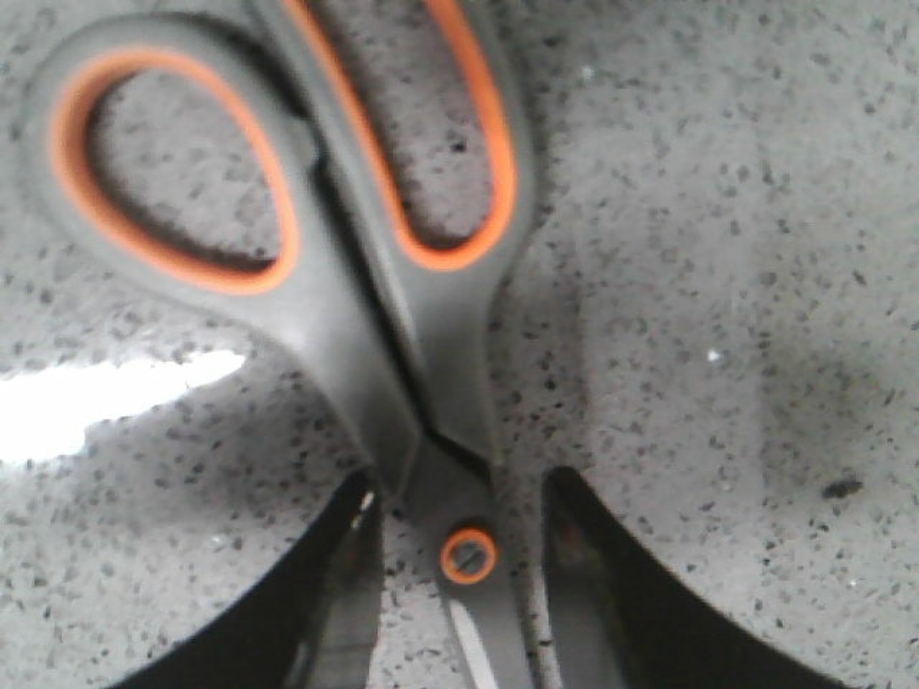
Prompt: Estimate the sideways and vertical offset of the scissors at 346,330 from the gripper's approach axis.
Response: Go 2.1 cm left and 2.8 cm up.

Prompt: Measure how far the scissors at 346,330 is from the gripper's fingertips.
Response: 3.8 cm from the fingertips.

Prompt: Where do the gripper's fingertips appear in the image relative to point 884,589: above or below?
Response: In the image, the gripper's fingertips are above point 884,589.

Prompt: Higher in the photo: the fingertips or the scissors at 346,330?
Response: The scissors at 346,330 is higher in the photo.

